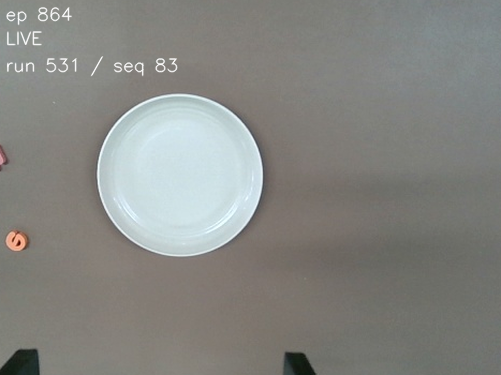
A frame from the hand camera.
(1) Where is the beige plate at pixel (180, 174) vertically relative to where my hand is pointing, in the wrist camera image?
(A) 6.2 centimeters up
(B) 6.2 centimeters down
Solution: A
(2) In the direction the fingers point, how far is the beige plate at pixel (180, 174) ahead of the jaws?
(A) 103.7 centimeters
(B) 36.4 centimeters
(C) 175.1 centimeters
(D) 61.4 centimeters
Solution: B
